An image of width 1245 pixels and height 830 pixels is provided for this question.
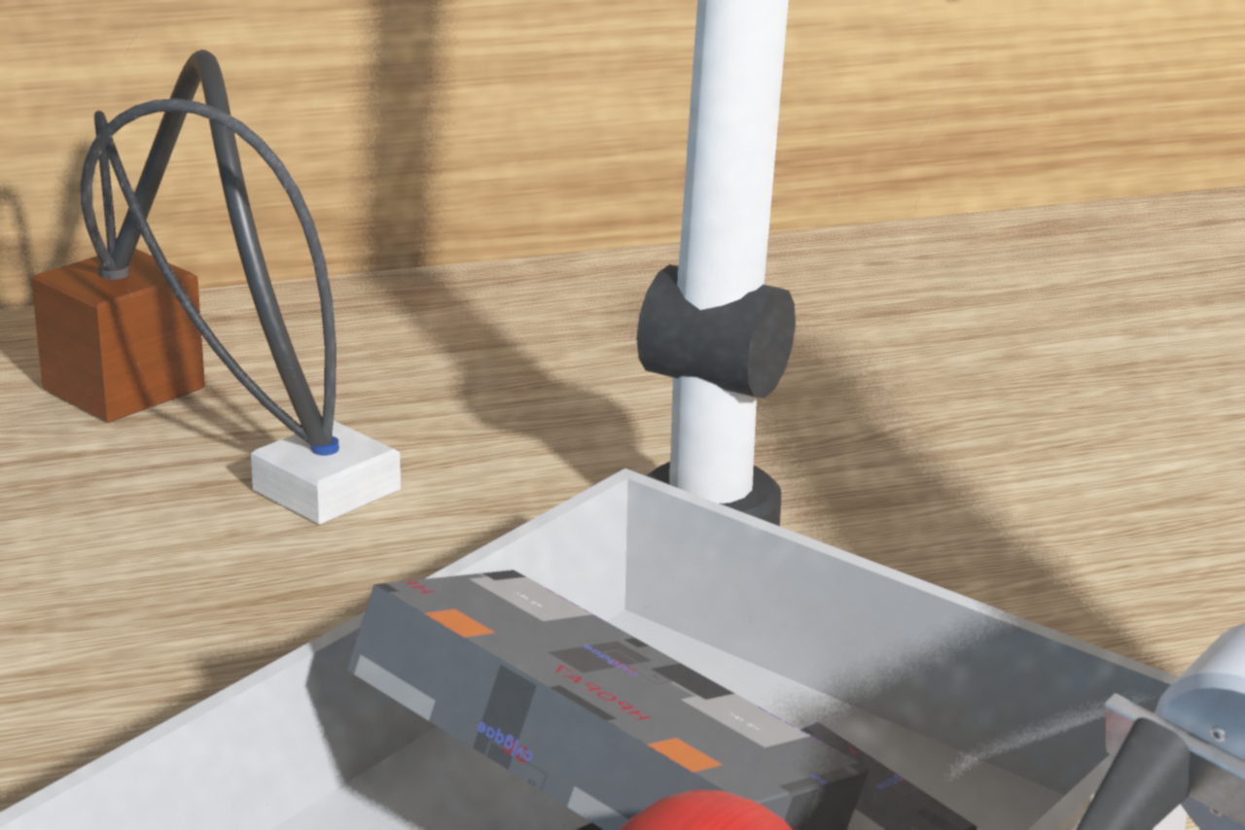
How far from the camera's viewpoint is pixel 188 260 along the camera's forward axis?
1.45 m

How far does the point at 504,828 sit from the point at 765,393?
27.9cm

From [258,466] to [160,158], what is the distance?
19.3 centimetres

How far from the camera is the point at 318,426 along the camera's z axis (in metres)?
1.18

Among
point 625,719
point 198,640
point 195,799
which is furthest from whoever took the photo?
point 198,640

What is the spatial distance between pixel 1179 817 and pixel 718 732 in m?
0.22

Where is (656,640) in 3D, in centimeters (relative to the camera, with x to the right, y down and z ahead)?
(1.6, 10.8, 106.9)

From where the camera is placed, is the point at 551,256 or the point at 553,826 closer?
the point at 553,826

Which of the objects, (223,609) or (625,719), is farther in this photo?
(223,609)

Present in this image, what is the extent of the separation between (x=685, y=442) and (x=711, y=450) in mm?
14

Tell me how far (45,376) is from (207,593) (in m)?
0.26

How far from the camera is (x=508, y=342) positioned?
139.2 centimetres

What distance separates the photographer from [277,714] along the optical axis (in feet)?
2.99

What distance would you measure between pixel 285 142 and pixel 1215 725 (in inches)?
36.06

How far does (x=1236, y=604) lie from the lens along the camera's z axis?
1117 millimetres

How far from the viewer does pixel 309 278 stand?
1.48 meters

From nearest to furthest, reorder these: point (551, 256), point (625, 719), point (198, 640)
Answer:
1. point (625, 719)
2. point (198, 640)
3. point (551, 256)

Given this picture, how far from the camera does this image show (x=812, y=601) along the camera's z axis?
1015 millimetres

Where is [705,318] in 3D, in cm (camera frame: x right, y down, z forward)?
(4.0, -4.7, 108.4)

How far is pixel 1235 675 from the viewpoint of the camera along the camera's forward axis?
637 mm

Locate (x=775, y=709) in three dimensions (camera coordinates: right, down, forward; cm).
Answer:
(6.9, 13.4, 101.6)

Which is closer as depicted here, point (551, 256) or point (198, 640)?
point (198, 640)

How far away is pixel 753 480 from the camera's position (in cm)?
115.2
